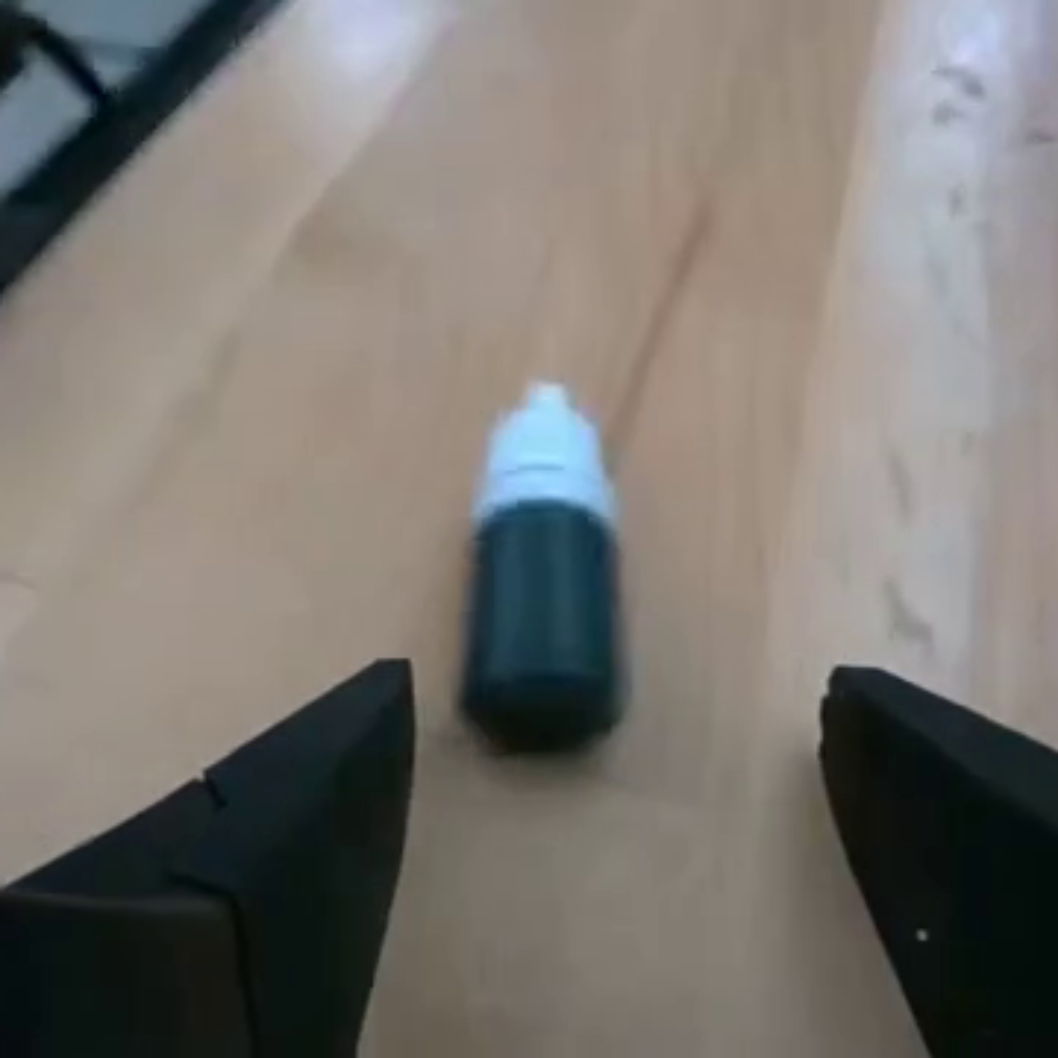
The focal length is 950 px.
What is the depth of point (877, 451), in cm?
13.0
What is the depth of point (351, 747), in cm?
8.1
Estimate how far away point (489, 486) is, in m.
0.120
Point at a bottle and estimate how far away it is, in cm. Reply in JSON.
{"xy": [539, 695], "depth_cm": 10.0}
